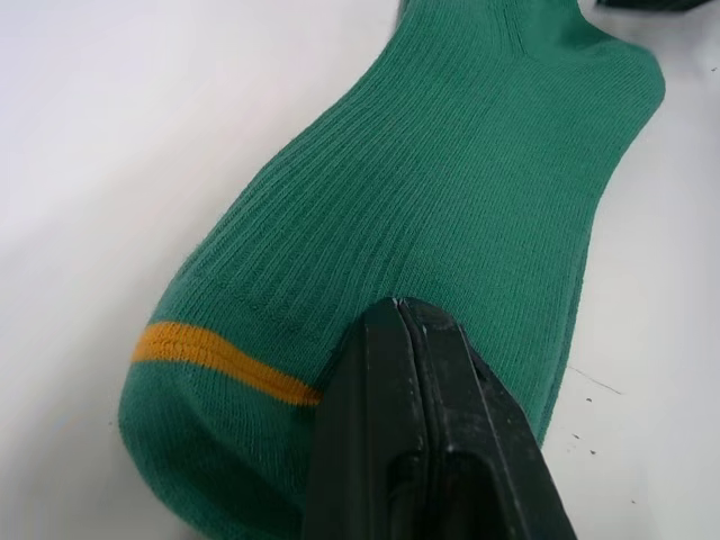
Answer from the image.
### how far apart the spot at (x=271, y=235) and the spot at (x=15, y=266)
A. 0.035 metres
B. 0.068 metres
B

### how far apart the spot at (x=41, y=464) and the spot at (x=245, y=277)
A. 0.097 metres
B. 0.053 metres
B

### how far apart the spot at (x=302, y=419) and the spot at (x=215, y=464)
0.016 metres.

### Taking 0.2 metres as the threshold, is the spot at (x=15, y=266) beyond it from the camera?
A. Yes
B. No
B

